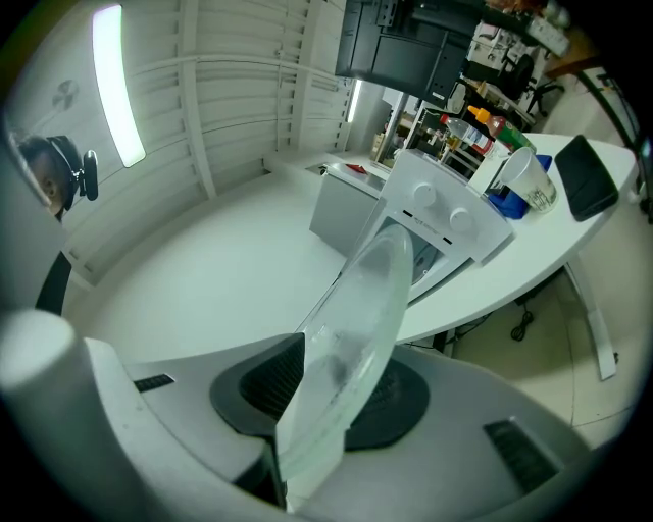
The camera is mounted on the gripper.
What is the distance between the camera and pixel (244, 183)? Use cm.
Roughly 207.4 cm from the viewpoint.
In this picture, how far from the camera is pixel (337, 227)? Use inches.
It's 45.6 in away.
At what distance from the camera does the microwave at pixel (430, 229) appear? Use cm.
28.7 cm.
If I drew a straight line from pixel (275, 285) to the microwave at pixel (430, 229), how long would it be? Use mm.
approx 1002 mm
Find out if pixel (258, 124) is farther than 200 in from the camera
Nope.
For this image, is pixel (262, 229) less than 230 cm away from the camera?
Yep.
